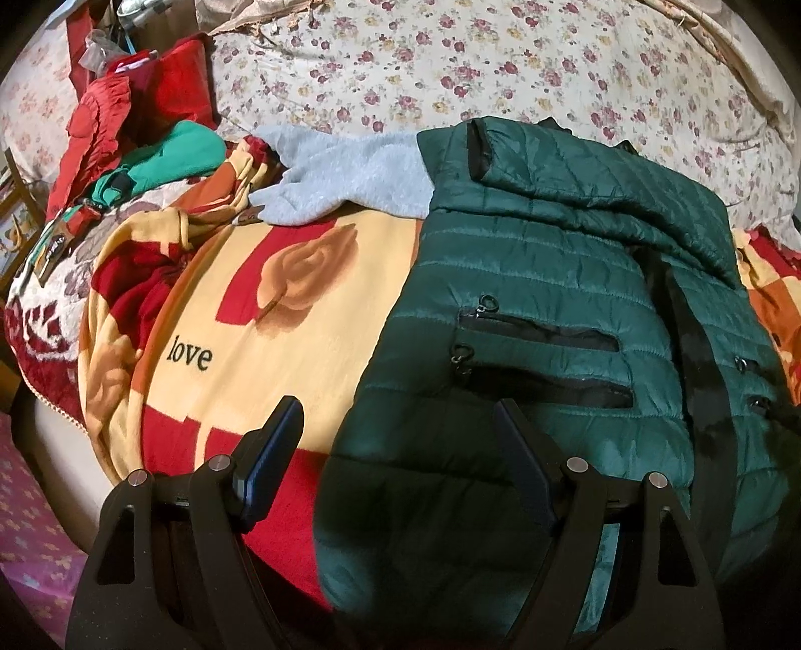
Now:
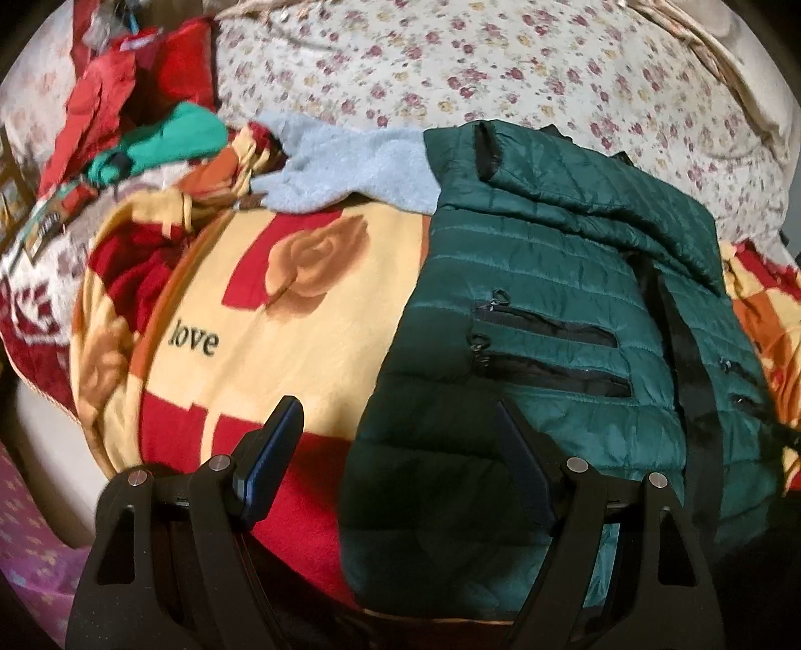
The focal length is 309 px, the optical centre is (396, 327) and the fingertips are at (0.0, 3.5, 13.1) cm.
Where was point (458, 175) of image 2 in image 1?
[450, 176]
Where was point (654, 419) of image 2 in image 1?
[657, 431]
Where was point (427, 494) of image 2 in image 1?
[402, 514]
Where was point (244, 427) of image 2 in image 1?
[237, 437]
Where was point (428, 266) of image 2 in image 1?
[414, 273]
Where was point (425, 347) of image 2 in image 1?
[405, 359]
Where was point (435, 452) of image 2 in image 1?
[410, 470]
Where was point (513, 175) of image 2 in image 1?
[506, 172]
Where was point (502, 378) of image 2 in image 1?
[487, 390]
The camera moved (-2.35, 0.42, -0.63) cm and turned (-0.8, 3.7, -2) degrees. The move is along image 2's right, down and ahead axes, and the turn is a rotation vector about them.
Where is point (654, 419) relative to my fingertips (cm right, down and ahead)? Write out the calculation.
Match in image 1: (657, 431)
Lens distortion: too large to triangulate
Depth by eye ≈ 13.8 cm
Right of the camera ≈ 16.3 cm
Down from the camera ≈ 5.8 cm
From the fingertips = (right, down, depth) - fingertips = (16.3, 5.8, 13.8) - (0.0, 3.5, 13.1) = (16.3, 2.3, 0.7) cm
Between the fingers? no
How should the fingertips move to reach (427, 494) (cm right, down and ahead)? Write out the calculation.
Match in image 1: (402, 514)
Lens distortion: too large to triangulate
Depth by eye ≈ 12.9 cm
Right of the camera ≈ 1.5 cm
Down from the camera ≈ 7.8 cm
From the fingertips = (right, down, depth) - fingertips = (1.5, 7.8, 12.9) - (0.0, 3.5, 13.1) = (1.5, 4.3, -0.2) cm
Between the fingers? no
